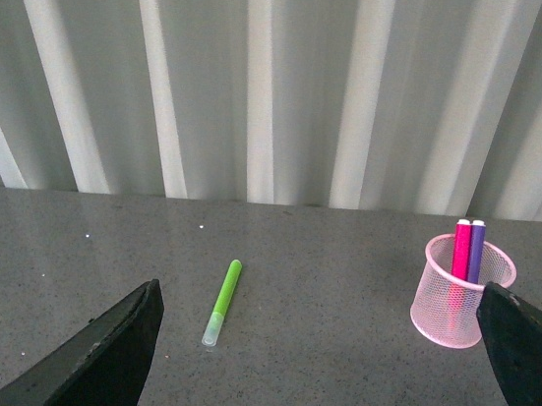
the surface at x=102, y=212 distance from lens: 65.1 cm
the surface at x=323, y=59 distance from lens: 58.7 cm
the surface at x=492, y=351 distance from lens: 9.1 cm
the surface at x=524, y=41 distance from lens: 53.1 cm
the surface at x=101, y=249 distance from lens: 56.6 cm
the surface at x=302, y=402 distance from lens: 36.5 cm
